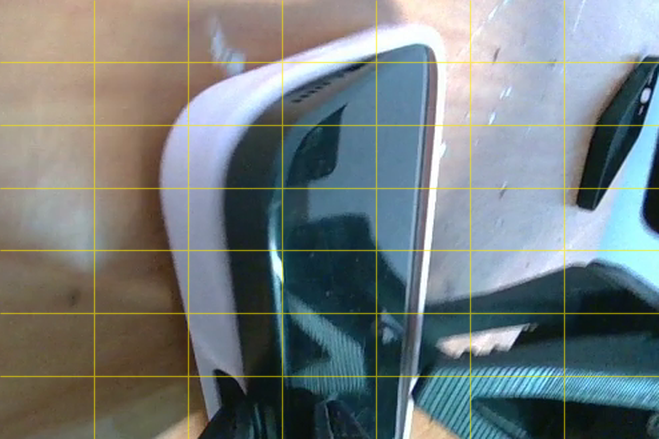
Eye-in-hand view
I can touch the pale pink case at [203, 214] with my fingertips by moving 0.5 inches to the left, 1.7 inches up and 0.1 inches back.
